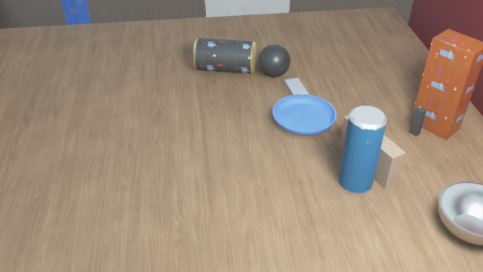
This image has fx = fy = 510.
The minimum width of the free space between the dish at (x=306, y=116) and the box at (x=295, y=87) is 0.012 metres.
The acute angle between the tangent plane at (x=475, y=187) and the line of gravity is 11°.
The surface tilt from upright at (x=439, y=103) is 0°.
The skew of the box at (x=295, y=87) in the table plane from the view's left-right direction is 75°.
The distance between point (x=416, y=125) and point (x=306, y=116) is 0.191 metres.
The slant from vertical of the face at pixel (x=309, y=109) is 90°.
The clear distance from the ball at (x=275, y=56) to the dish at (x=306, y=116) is 0.071 metres.
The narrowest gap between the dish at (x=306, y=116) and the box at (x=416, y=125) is 0.128 metres.
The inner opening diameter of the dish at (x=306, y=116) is 0.108 metres.
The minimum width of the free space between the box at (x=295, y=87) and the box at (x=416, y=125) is 0.199 metres.
